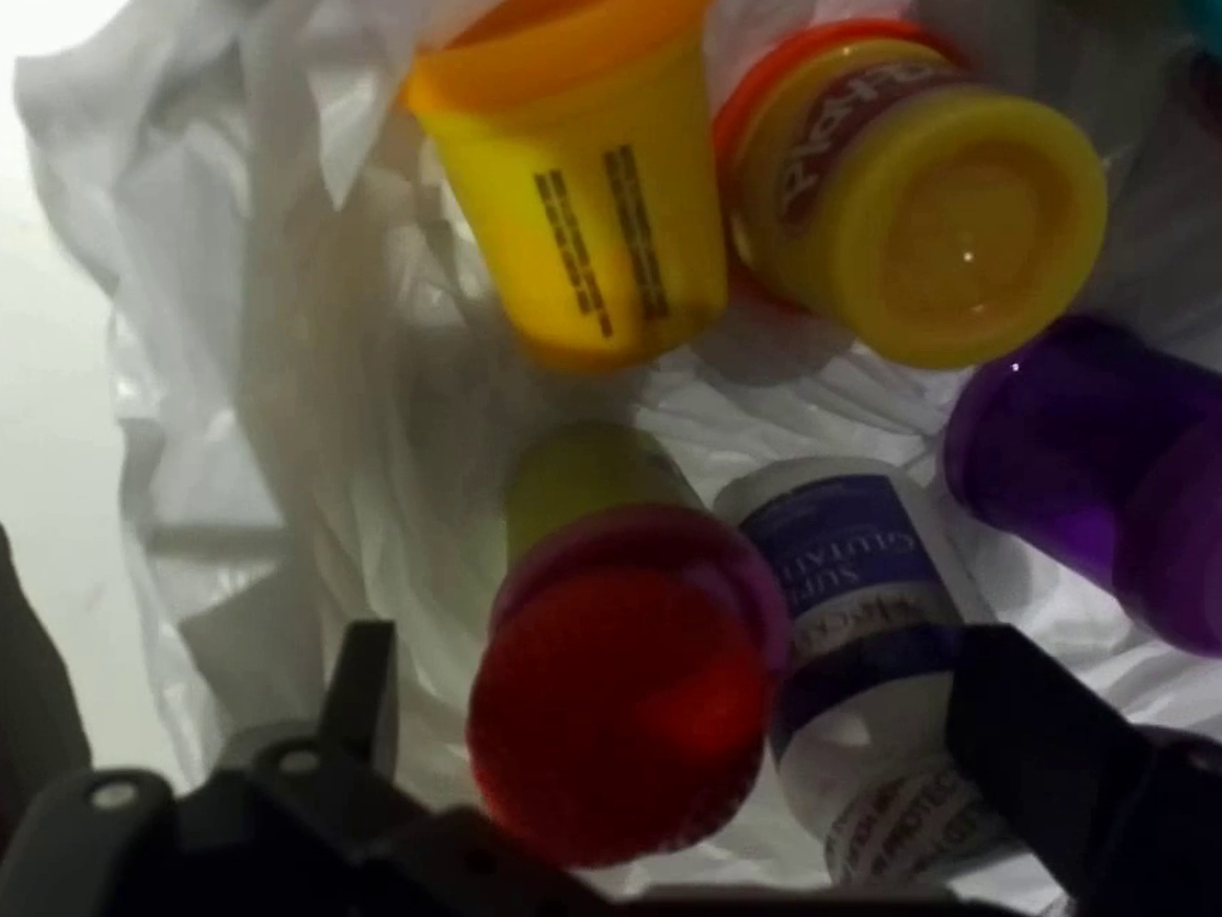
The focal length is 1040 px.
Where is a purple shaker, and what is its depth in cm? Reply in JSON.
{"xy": [1173, 481], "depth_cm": 16.7}
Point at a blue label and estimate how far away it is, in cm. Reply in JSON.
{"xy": [846, 568], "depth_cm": 18.0}
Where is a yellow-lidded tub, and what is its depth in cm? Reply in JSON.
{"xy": [932, 212], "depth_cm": 14.5}
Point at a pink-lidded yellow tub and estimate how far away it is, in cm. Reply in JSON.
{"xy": [590, 476], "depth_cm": 18.8}
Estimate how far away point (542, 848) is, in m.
0.152
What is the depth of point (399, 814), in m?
0.106
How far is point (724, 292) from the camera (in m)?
0.174
